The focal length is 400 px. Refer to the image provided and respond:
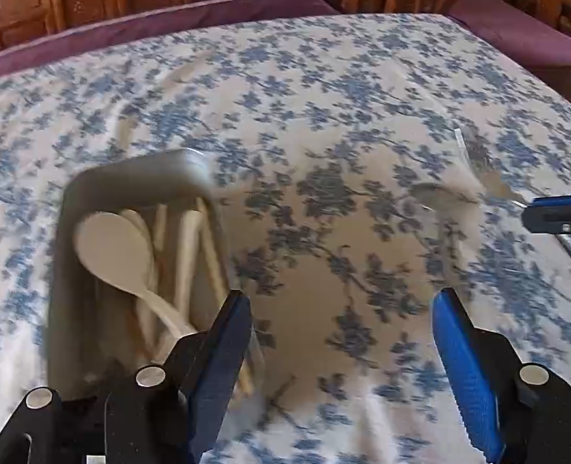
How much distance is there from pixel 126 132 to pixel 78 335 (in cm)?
25.9

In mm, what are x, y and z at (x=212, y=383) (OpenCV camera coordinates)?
(-18, 35, 87)

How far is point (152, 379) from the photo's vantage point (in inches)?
3.18

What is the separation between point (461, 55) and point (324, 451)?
61.1 cm

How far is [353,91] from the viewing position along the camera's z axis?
473 mm

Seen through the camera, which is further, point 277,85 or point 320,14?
point 320,14

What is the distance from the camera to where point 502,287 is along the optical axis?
0.276 m

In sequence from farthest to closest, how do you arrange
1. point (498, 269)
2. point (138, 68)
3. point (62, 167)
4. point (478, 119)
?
point (138, 68) → point (478, 119) → point (62, 167) → point (498, 269)

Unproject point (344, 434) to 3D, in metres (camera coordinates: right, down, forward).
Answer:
(0.031, 0.121, 0.214)

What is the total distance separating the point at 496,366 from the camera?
7.8 cm

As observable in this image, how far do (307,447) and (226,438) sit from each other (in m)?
0.046

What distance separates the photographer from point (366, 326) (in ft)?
0.862

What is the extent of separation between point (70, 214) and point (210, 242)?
115 mm

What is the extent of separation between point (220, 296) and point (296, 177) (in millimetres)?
141

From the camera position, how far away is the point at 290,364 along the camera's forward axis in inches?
9.73

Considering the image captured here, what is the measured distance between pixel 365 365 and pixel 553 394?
187 millimetres

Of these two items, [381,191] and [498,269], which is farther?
[381,191]

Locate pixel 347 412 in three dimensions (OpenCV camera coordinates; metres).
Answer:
(0.034, 0.110, 0.224)

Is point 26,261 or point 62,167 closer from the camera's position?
point 26,261

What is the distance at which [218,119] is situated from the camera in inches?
17.07

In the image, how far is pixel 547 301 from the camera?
10.31 inches

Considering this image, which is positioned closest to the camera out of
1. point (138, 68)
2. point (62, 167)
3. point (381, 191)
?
point (381, 191)

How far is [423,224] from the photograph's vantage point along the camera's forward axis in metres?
0.323
